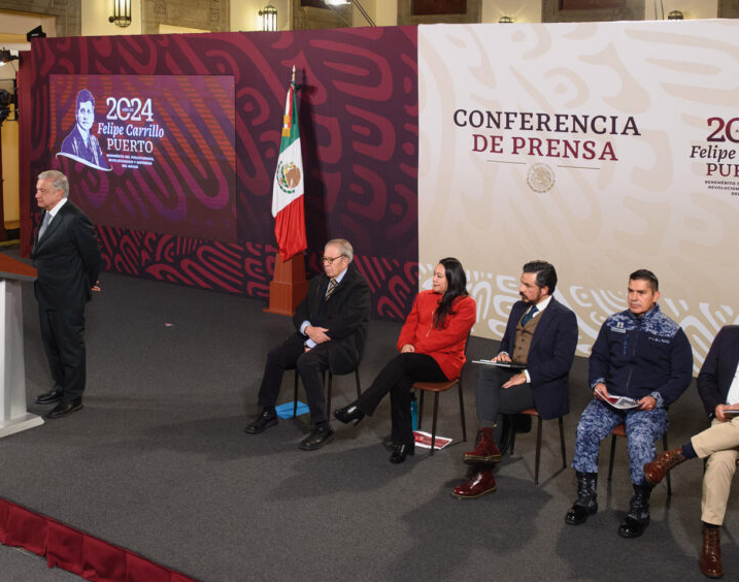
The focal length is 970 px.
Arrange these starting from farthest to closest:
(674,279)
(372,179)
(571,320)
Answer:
1. (372,179)
2. (674,279)
3. (571,320)

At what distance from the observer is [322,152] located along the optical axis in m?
8.17

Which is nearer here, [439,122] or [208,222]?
[439,122]

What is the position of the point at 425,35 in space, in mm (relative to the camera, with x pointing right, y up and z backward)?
(424, 1944, -7354)

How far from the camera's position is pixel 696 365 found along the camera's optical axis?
6536mm

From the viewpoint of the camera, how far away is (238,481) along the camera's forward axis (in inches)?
182

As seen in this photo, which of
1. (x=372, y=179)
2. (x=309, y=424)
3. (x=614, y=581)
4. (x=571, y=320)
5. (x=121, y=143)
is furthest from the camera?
(x=121, y=143)

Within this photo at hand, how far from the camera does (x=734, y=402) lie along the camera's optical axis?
4149mm

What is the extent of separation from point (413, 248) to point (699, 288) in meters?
2.30

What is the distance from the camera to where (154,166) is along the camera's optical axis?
366 inches

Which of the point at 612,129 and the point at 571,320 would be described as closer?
the point at 571,320

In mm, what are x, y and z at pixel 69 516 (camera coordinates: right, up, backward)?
(-1298, -975, -4181)

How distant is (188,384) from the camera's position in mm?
6195

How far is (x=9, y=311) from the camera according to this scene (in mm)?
5111

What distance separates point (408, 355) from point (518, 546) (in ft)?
4.13

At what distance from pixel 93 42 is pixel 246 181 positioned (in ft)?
7.83

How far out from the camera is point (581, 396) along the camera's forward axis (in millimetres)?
6063

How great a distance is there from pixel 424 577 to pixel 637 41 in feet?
13.5

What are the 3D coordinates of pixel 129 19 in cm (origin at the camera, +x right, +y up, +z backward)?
(-324, 367, -1303)

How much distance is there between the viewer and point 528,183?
22.9ft

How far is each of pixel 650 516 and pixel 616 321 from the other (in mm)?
876

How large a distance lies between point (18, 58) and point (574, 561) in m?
8.93

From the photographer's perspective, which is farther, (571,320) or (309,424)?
(309,424)
